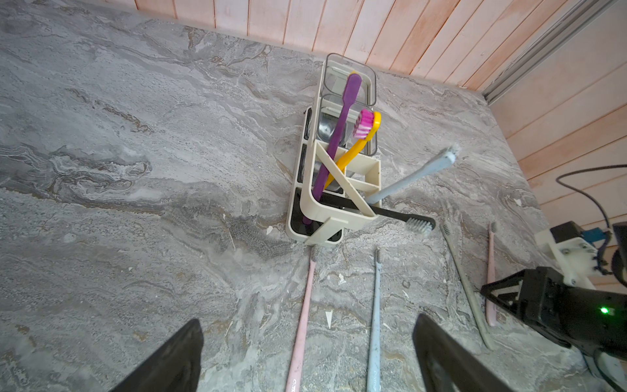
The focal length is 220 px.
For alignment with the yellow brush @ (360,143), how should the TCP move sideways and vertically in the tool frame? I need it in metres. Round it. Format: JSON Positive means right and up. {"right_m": 0.04, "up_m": 0.04}
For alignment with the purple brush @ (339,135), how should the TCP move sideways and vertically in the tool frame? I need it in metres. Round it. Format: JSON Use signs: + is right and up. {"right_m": 0.03, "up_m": 0.04}
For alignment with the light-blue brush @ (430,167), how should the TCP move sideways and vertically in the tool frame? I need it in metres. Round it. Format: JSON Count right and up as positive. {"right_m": 0.09, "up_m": 0.03}
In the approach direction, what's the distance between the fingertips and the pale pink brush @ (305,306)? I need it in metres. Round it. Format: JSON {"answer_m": 0.12}
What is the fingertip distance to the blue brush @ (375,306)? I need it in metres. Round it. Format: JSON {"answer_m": 0.23}
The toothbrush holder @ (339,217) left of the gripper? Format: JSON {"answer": false}
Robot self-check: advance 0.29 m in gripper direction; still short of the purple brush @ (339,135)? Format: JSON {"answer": false}
